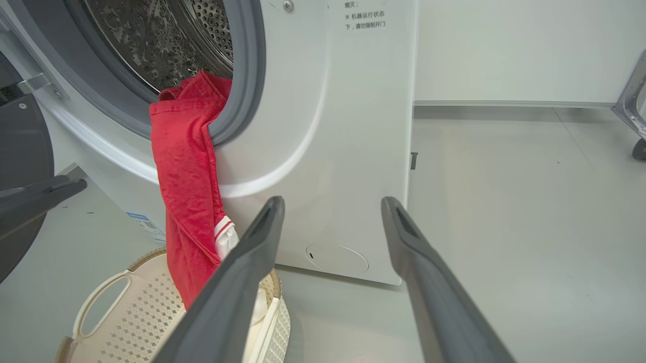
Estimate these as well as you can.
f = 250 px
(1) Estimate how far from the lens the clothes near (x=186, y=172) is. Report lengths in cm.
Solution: 30.2 centimetres.
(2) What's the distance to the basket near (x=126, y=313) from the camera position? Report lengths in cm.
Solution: 36.7 centimetres.
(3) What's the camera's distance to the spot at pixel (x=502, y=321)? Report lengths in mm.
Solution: 369 millimetres.
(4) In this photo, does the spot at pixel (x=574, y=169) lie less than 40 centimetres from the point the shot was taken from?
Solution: No.
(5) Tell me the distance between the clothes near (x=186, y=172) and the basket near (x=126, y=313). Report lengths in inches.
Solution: 10.0 inches.
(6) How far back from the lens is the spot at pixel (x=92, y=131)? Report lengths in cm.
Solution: 35.6 centimetres.
